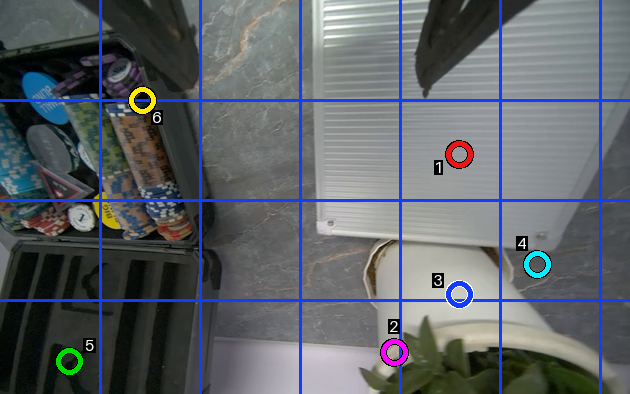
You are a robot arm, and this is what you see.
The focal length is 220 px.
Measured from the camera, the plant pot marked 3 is 174 millimetres away.
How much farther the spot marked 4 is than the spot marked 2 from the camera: 107 millimetres.
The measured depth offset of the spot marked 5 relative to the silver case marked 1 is 127 millimetres.
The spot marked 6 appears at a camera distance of 219 millimetres.
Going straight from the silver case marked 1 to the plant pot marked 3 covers 103 millimetres.
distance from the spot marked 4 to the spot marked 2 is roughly 239 millimetres
